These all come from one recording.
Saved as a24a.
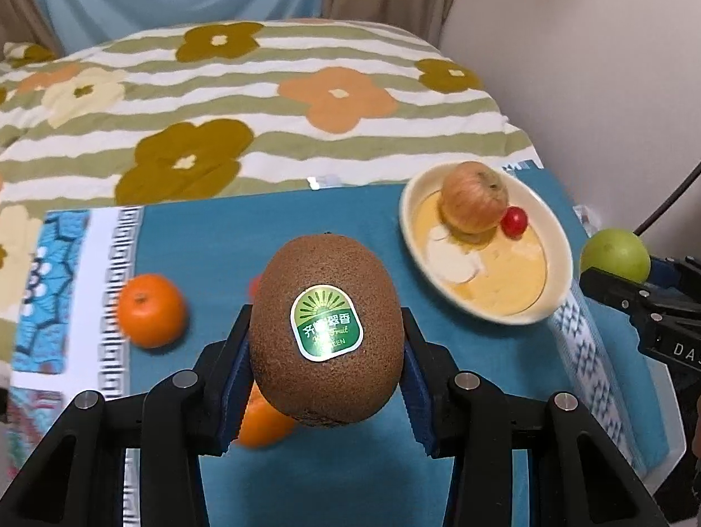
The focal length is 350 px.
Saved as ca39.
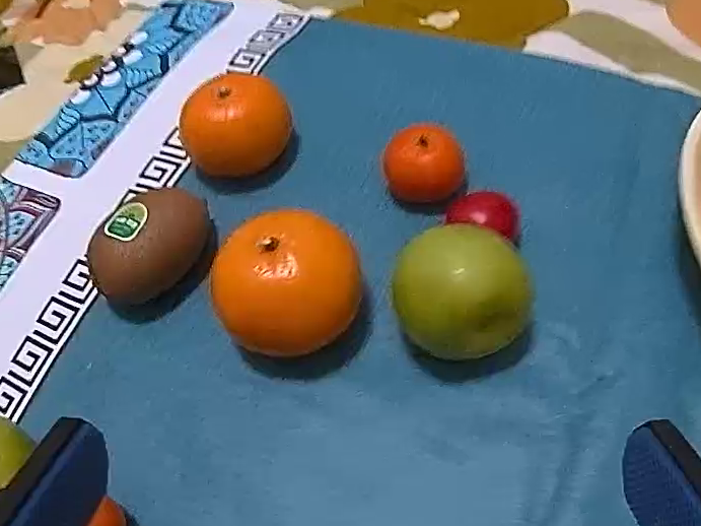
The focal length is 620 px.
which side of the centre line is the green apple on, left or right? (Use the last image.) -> right
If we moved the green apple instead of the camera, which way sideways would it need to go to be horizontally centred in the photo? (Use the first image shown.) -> left
